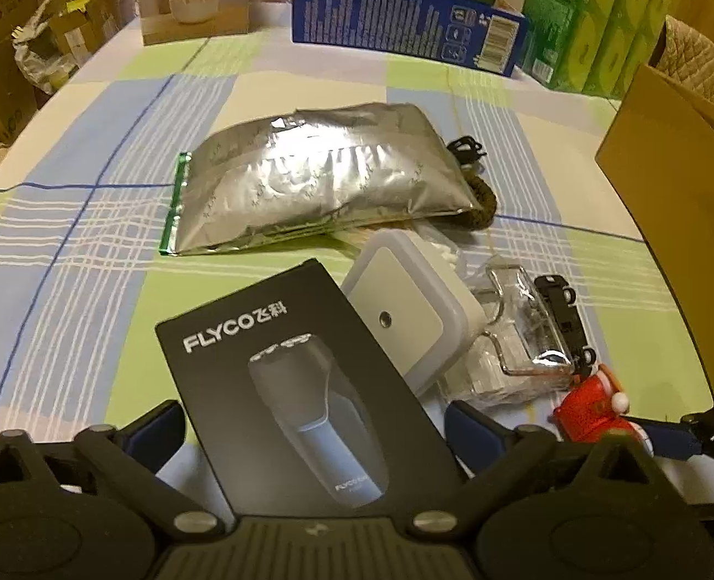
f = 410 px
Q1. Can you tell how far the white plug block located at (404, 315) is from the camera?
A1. Around 172 mm.

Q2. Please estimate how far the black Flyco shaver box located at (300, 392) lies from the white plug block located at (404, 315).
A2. Estimated: 56 mm.

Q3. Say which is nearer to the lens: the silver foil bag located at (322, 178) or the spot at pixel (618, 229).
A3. The silver foil bag located at (322, 178) sits closer.

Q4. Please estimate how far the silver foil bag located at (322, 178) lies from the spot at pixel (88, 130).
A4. ~239 mm

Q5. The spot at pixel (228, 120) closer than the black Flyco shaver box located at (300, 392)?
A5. No

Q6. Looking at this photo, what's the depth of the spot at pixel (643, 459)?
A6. I'd say 70 mm.

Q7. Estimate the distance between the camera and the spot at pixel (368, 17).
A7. It's about 397 mm away.

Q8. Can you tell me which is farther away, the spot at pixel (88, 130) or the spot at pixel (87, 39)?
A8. The spot at pixel (87, 39) is further.

